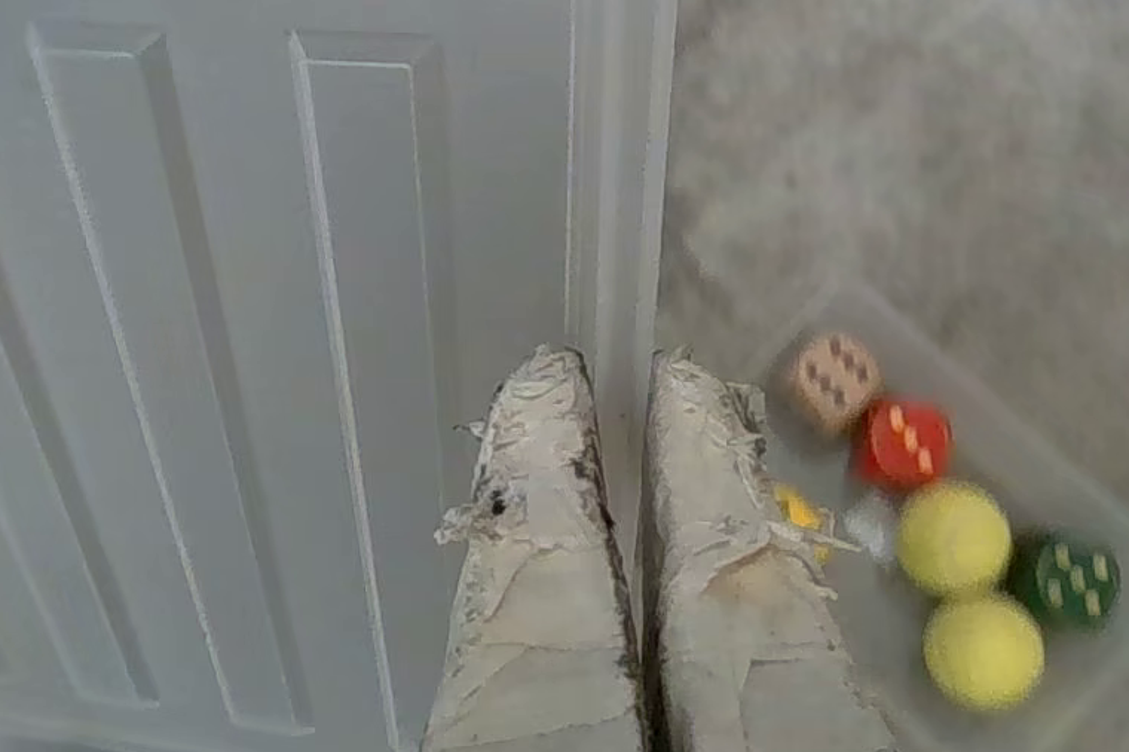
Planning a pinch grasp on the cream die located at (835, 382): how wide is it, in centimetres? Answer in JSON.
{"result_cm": 5.4}
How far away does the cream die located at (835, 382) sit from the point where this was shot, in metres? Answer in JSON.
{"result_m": 0.575}
